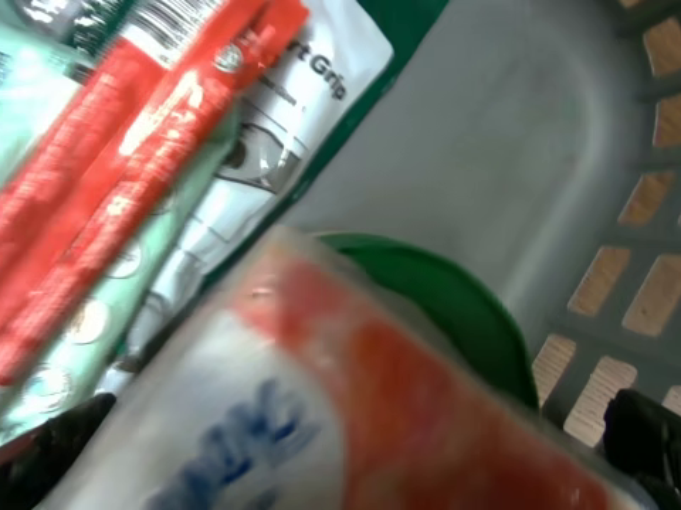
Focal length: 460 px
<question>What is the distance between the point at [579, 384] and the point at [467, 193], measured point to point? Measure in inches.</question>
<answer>Approximately 2.9 inches</answer>
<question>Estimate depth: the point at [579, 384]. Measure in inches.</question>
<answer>Approximately 5.3 inches</answer>
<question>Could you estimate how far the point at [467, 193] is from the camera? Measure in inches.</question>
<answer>Approximately 6.4 inches</answer>
